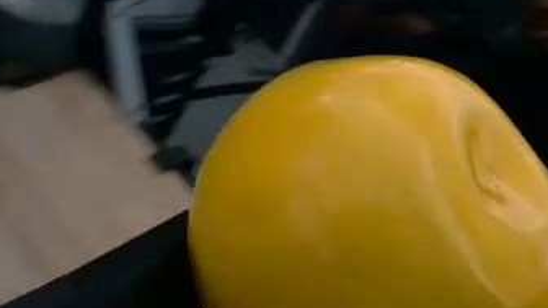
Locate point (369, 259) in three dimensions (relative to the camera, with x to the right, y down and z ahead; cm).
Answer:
(1.4, 1.5, 7.5)

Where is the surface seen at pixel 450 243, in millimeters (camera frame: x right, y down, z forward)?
(25, 13, 73)

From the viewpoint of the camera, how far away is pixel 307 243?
3.03 inches

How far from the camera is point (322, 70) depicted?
0.292 feet

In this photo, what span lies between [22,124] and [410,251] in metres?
0.598

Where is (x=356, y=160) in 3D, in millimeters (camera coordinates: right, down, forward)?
(12, 1, 77)

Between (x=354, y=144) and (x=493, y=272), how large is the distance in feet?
0.090

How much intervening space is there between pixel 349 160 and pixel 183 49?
795 millimetres

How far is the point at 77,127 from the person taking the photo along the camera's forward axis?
2.077 ft

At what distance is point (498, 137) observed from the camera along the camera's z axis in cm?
8.3

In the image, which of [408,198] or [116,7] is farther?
[116,7]

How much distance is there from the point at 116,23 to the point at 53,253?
302mm

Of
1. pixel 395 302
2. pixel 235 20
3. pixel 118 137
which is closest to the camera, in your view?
pixel 395 302

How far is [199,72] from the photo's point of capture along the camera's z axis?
35.53 inches

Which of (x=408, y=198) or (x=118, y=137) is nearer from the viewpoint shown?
(x=408, y=198)

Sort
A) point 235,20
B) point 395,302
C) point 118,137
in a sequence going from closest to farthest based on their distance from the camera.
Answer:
point 395,302 → point 118,137 → point 235,20

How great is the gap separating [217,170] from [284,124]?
0.045 feet

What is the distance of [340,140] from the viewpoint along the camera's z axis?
0.258ft

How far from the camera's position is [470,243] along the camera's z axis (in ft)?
0.240

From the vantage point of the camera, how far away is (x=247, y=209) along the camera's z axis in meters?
0.082

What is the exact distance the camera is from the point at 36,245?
500mm

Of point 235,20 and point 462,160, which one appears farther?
point 235,20
